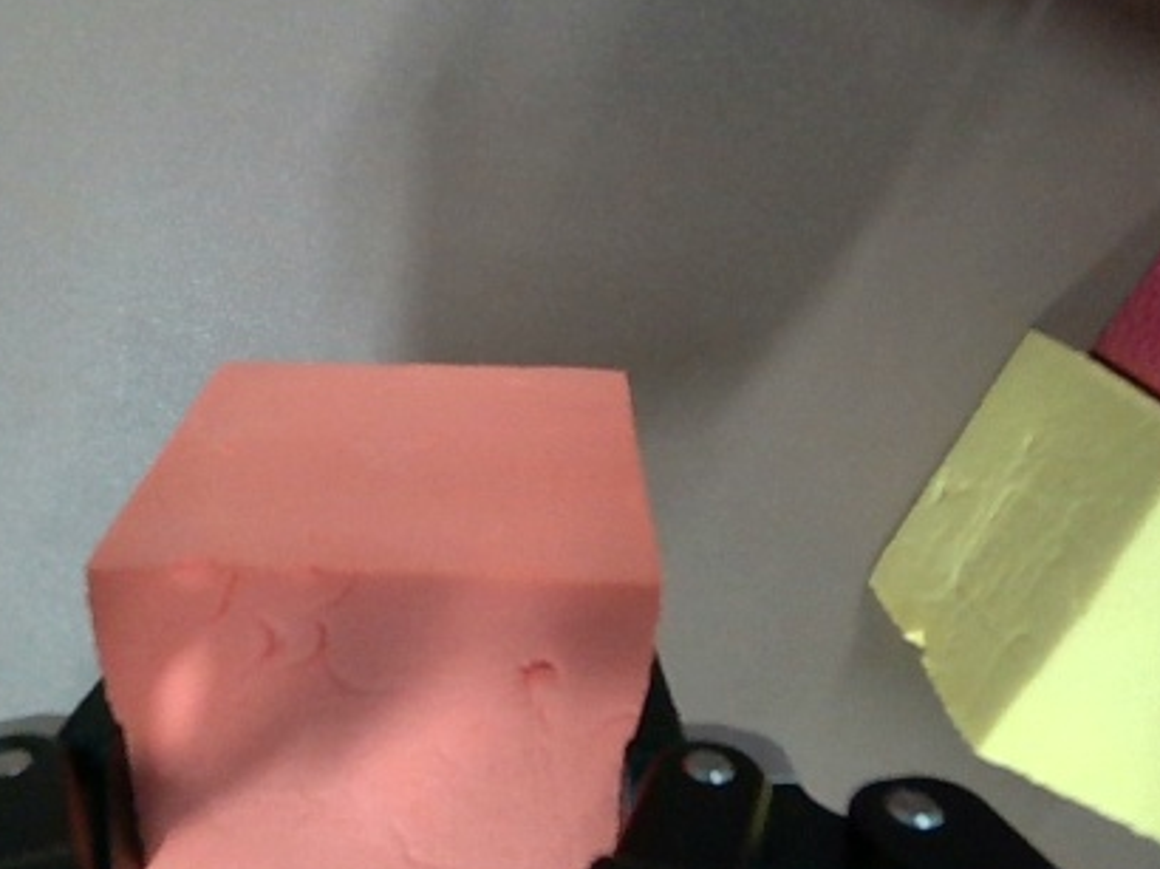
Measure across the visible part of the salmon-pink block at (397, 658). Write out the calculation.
Actual size: about 6.0 cm
Edge pixels: (103, 658), (649, 658)
Size in the image = 649 - 103 = 546 px
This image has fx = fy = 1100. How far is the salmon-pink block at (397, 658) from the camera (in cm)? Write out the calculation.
Depth = focal length * actual size / size in the image = 1100 * 6.0 / 546 = 12.1 cm
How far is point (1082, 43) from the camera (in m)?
0.20
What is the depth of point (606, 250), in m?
0.22
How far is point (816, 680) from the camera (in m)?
0.24
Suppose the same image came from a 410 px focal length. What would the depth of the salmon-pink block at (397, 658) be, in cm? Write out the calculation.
Depth = focal length * actual size / size in the image = 410 * 6.0 / 546 = 4.5 cm
